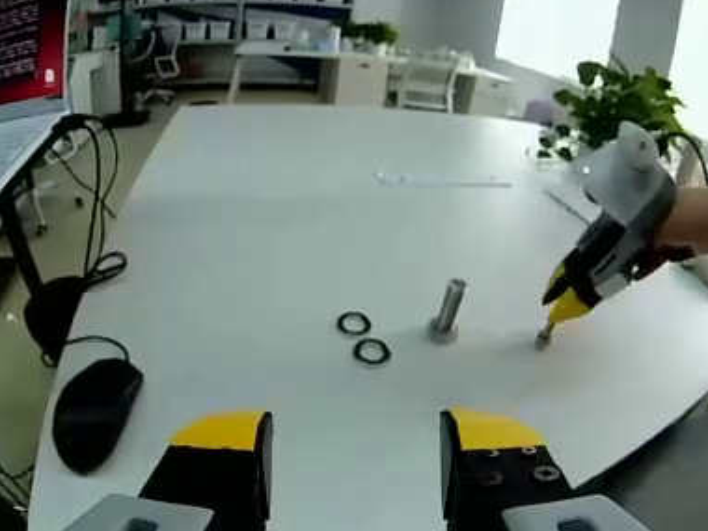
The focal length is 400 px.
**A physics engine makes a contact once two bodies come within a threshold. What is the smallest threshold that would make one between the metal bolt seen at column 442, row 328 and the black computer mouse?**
About 28.0 cm

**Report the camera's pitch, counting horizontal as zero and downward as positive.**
About 35°

